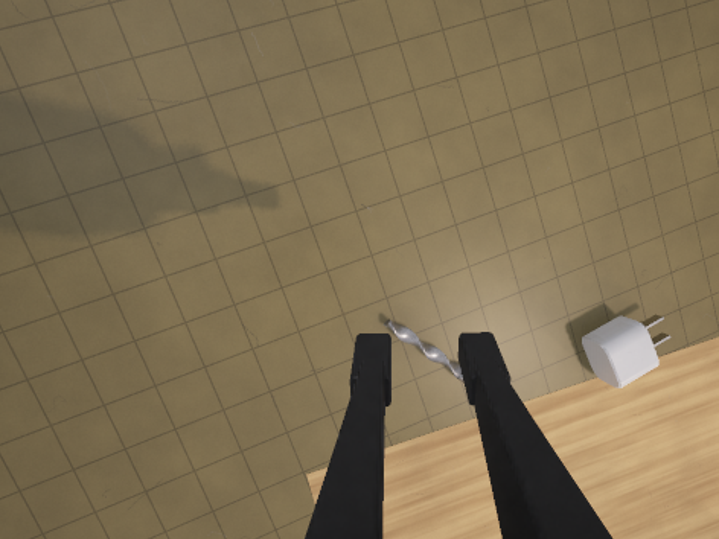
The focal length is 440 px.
**Question:** Looking down from my wrist, is the charger near (623, 349) off to my left?
**Answer:** no

**Question:** fingers -> the drill bit near (425, 347): lateral, vertical, depth? Measure in inches. Round it.
**Answer:** 0 to the right, 2 down, 4 forward

**Question:** From the camera's perspective on the wrist, up or down to point at the charger near (623, 349)?
**Answer:** down

